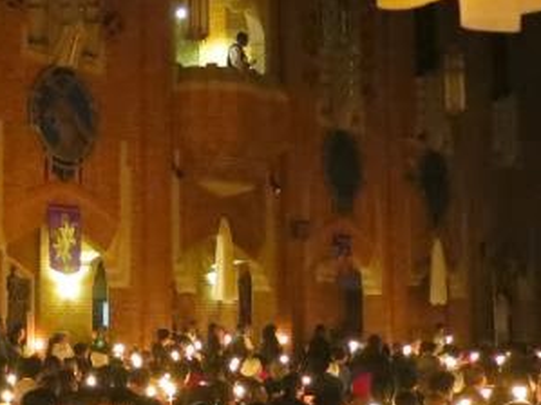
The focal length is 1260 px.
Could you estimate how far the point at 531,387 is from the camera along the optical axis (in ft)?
42.5

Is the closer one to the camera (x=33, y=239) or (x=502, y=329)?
(x=33, y=239)

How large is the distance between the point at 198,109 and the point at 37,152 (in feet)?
12.4

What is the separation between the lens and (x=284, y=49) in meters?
24.5

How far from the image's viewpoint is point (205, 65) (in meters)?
22.4

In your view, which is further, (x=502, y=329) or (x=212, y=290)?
(x=502, y=329)

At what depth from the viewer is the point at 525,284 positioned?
33.2 metres

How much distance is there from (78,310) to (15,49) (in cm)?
659

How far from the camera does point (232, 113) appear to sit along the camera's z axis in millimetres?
22493

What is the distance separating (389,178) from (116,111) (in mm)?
8622

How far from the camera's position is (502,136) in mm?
32432

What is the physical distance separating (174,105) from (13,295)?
4.57m

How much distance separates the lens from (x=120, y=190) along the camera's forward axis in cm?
2107

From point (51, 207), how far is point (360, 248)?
9.06 m

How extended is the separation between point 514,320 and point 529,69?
6.40 meters

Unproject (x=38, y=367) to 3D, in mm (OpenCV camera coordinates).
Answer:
(-2591, 1860, 13903)

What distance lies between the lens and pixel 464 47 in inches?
1240

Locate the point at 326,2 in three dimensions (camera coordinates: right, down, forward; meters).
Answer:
(1.12, -4.10, 26.18)

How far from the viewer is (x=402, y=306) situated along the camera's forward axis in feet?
93.2

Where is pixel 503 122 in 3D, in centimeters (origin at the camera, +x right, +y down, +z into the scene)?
(573, -201, 3244)
